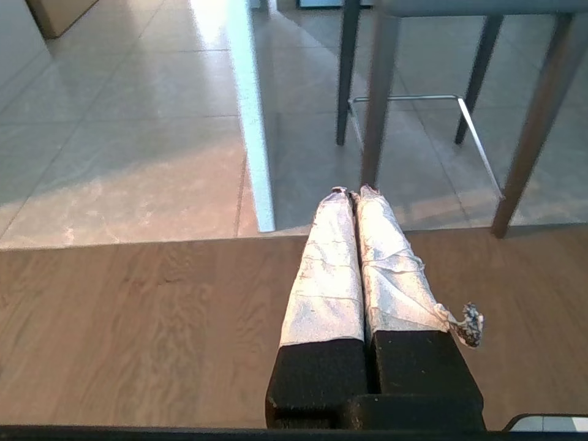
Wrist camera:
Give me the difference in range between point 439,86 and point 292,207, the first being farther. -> 476 mm
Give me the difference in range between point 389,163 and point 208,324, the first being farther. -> 359 mm
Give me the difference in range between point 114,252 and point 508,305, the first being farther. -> 159 mm
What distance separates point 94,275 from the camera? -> 942 mm
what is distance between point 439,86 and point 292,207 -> 902 mm
